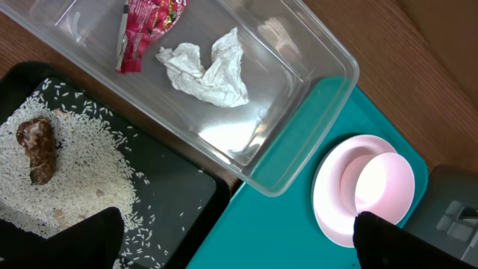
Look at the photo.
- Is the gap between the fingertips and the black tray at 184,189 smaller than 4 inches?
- No.
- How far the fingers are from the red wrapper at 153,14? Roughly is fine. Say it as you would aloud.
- Eleven inches.
